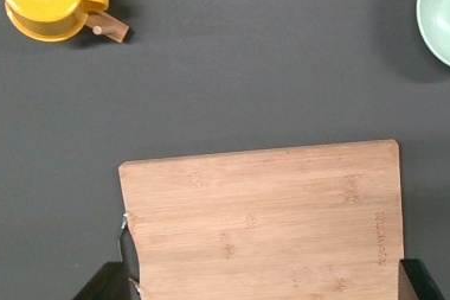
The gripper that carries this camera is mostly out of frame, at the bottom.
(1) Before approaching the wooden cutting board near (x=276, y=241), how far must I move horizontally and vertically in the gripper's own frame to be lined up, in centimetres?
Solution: 1.3 cm to the left; 12.3 cm down.
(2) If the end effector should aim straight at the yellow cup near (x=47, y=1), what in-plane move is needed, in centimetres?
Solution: 21.6 cm to the left; 14.4 cm up.
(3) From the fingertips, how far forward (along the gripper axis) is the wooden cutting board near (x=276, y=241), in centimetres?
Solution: 38.3 cm.
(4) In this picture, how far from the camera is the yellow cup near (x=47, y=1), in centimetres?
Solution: 41.7 cm.
